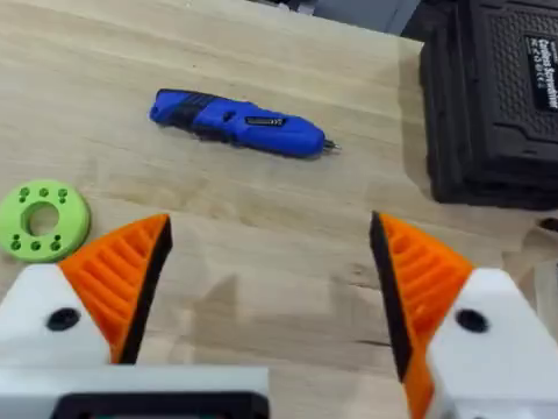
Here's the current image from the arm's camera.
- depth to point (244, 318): 18.3 in.
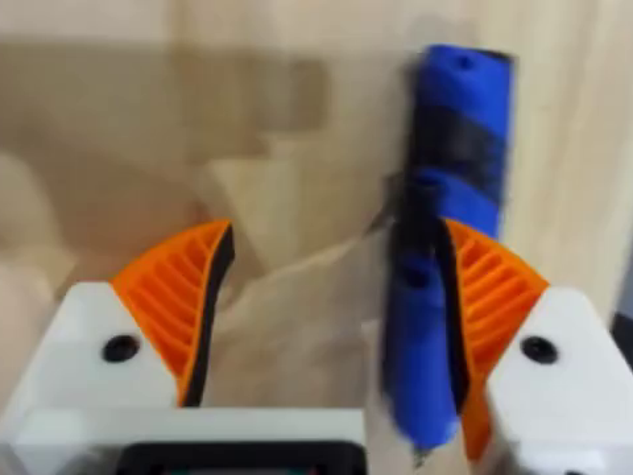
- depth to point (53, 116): 6.3 in.
